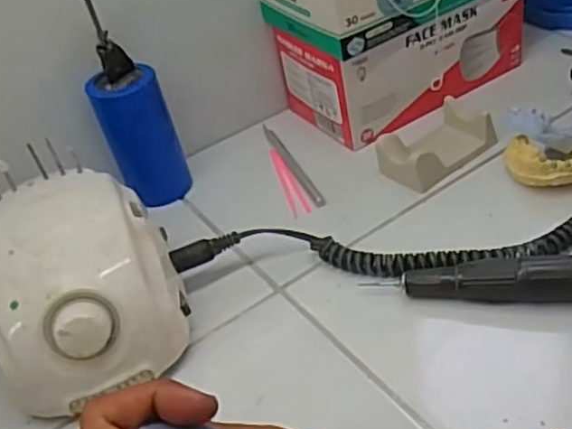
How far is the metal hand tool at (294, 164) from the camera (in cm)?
58.9
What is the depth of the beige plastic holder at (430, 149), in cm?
56.3
